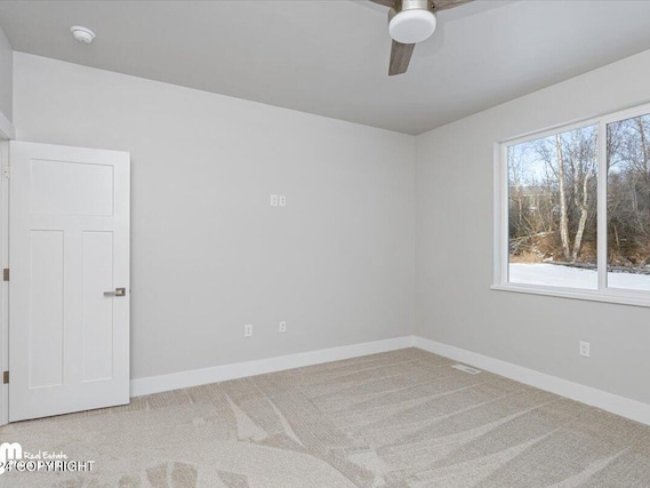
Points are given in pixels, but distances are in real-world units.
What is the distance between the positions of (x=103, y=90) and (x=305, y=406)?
308 centimetres

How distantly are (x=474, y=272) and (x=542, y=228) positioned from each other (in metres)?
0.81

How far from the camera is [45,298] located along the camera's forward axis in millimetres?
2828

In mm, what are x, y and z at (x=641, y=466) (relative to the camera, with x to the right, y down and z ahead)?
(1852, 1303, 2146)

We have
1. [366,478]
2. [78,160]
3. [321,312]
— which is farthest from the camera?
[321,312]

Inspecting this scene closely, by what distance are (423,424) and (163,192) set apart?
2.86m

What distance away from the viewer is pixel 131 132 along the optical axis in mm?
3278

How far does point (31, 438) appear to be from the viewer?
8.29 feet

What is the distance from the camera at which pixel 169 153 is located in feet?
11.2

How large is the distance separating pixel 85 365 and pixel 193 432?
41.5 inches

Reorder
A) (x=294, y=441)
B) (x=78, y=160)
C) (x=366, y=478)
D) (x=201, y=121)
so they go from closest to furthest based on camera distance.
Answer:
(x=366, y=478)
(x=294, y=441)
(x=78, y=160)
(x=201, y=121)

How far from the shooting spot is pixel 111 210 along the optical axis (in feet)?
9.88

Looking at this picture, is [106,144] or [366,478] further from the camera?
[106,144]

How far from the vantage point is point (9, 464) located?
88.2 inches

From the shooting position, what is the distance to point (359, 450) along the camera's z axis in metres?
2.34

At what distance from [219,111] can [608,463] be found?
3.99 metres

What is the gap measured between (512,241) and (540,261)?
349 millimetres

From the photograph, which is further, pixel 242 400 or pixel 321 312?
pixel 321 312

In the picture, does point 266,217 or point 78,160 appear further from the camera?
point 266,217

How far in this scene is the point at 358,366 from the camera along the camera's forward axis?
400 cm

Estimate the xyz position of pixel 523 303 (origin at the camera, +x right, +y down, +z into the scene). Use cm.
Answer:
(190, 57, 353)

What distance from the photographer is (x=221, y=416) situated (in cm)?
282

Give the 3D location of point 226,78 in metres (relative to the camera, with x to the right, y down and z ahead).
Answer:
(-0.85, -1.43, 3.27)
